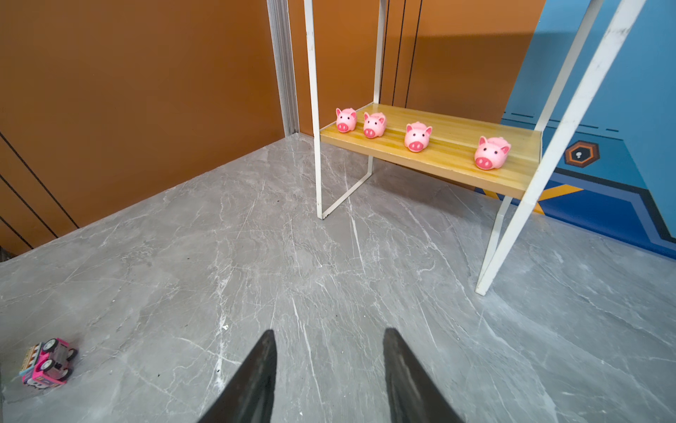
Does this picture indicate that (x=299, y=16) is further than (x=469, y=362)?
Yes

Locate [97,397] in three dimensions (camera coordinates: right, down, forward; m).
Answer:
(-0.251, 0.196, 0.256)

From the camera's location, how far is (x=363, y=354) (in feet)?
0.922

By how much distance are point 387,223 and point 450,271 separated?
133mm

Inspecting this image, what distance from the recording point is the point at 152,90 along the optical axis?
0.540 metres

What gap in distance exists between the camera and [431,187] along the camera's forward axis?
0.551 meters

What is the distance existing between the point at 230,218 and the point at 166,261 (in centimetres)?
12.7

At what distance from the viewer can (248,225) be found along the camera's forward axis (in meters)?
0.463

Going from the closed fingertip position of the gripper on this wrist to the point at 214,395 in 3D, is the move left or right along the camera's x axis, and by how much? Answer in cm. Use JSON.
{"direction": "left", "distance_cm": 12.2}

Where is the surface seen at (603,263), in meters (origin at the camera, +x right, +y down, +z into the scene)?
(0.432, 0.088, 0.373)

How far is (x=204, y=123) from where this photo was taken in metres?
0.647

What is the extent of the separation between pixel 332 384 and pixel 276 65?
787 millimetres

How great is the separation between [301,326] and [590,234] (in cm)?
52.7

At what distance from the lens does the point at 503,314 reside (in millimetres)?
314

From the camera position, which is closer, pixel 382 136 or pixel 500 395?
pixel 500 395

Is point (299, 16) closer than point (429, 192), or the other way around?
point (429, 192)

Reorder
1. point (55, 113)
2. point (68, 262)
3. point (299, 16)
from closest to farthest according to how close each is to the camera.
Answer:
point (68, 262) → point (55, 113) → point (299, 16)

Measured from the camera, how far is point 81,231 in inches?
18.31

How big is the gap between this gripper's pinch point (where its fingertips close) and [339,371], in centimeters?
21.6

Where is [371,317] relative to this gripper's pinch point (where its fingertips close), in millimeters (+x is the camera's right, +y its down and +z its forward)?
(57, 90, 222)

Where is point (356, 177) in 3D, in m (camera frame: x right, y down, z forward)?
(0.067, -0.064, 0.593)

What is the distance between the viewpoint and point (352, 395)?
0.251 metres

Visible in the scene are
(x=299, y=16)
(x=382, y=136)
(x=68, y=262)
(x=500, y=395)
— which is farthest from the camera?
(x=299, y=16)

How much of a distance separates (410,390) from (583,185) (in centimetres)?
58.9

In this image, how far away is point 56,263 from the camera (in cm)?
40.2

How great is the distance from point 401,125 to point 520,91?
9.77 inches

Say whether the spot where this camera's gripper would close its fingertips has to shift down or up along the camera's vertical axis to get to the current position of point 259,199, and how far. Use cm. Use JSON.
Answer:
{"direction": "up", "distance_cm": 6.1}
